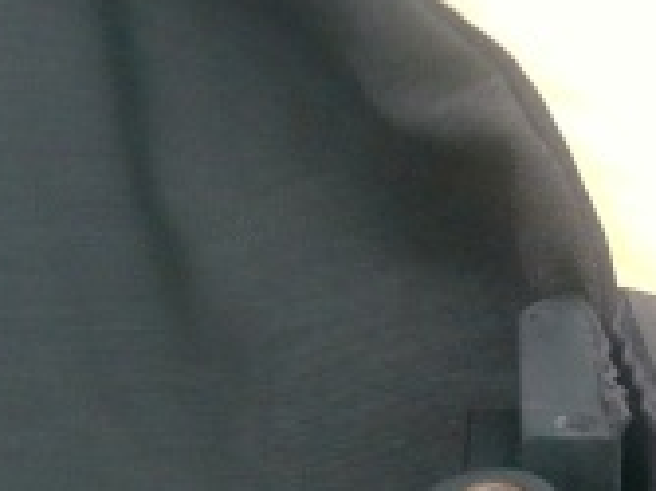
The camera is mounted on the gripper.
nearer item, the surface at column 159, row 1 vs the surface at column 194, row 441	the surface at column 194, row 441
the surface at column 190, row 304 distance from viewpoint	0.211 metres
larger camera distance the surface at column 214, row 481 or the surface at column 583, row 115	the surface at column 583, row 115
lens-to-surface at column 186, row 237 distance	0.218 metres
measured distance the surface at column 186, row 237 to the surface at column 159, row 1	0.070 metres
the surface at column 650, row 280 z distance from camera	0.196 metres
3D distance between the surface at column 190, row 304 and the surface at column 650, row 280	0.109 metres
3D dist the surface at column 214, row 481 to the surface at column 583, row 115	0.129 metres
